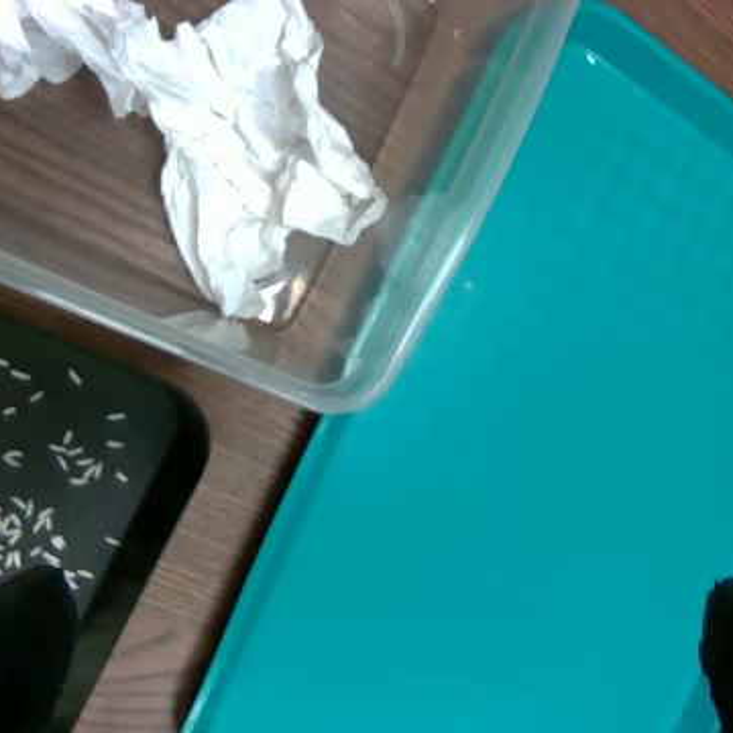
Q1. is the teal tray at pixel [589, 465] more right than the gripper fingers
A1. Yes

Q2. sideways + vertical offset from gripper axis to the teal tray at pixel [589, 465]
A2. Right by 4.1 in, down by 4.9 in

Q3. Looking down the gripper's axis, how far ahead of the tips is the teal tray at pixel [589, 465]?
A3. 8.6 in

